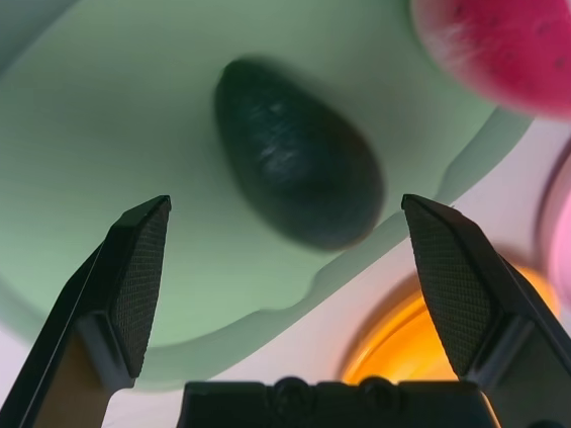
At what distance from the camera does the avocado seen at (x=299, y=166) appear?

17.4 centimetres

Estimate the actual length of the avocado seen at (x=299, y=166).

10.3 centimetres

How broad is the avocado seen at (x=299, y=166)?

5.8 centimetres

